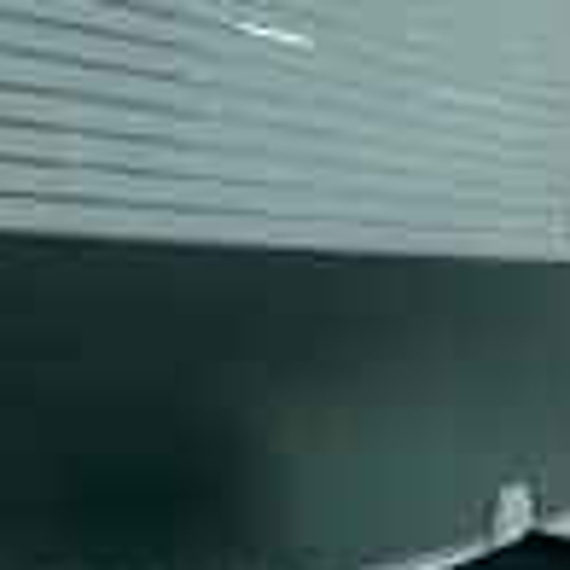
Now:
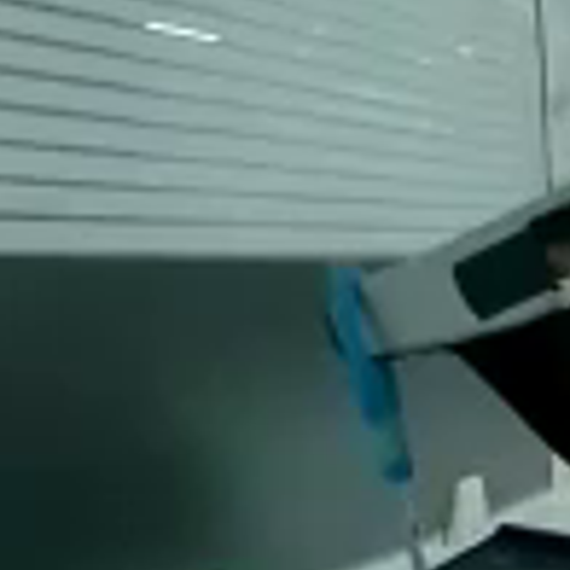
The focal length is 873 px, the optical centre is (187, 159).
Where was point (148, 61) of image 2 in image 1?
[239, 60]
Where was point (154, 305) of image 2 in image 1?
[215, 290]
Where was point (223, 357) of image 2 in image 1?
[283, 345]
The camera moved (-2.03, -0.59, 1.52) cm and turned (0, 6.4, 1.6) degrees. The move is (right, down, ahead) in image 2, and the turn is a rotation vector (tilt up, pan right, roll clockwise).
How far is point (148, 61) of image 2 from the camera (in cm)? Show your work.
In image 1: (239, 60)
Lens distortion: small
With the camera's turn undone = (239, 60) rotated by (0, -6.4, -1.6) degrees = (139, 60)
Disparity in x = 139 − 148 = -9 px, too small to triangulate
Depth by eye ≈ 59.0 cm
